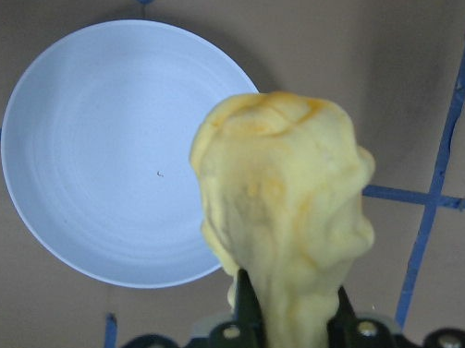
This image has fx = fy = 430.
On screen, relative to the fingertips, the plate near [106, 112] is higher.
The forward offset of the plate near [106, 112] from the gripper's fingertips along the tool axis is 17.3 cm.
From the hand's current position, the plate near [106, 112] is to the left.
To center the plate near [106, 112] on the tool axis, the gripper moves 12.5 cm to the left and 6.0 cm up.
